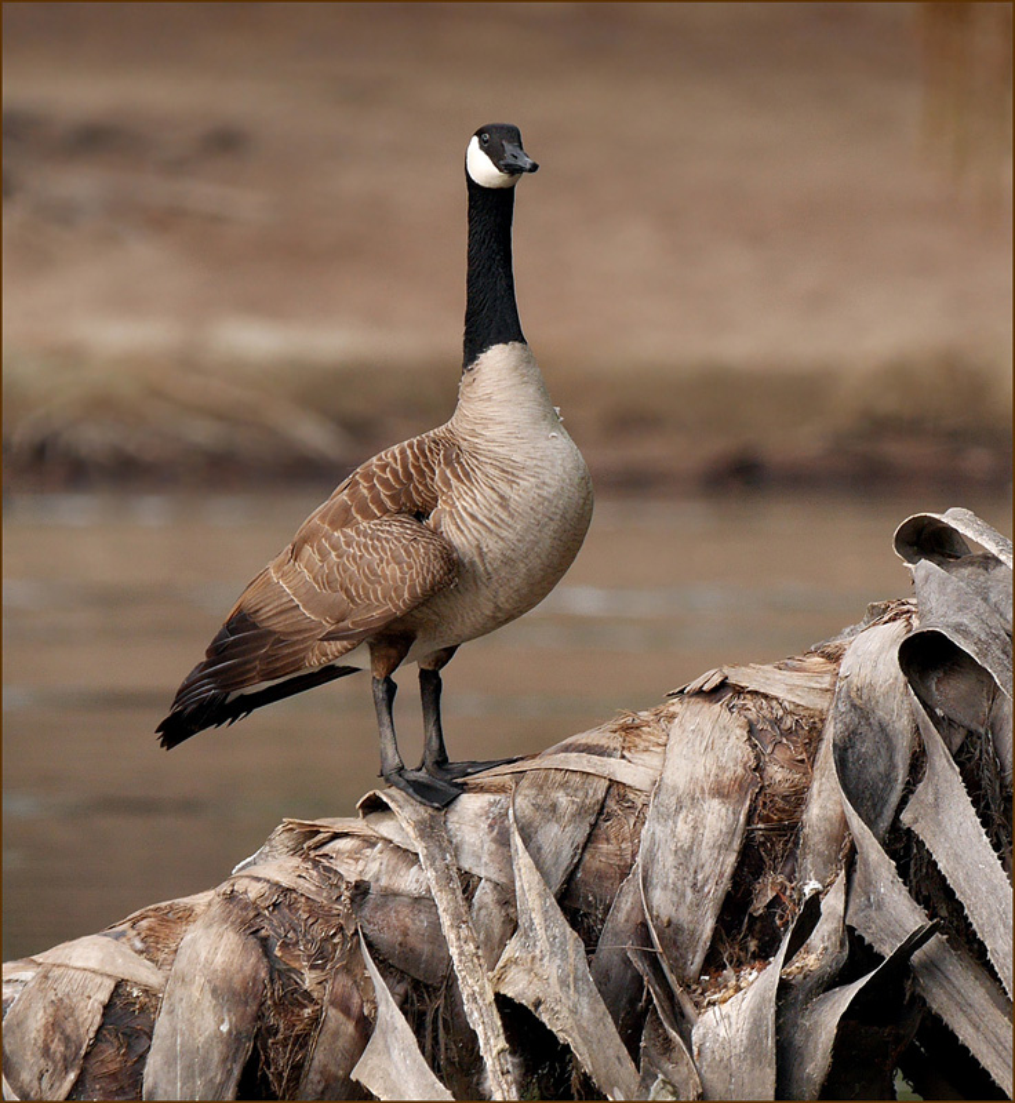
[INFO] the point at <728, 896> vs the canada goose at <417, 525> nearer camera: The point at <728, 896>
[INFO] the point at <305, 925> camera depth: 6 ft
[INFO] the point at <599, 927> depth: 6 ft
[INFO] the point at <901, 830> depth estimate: 6 ft
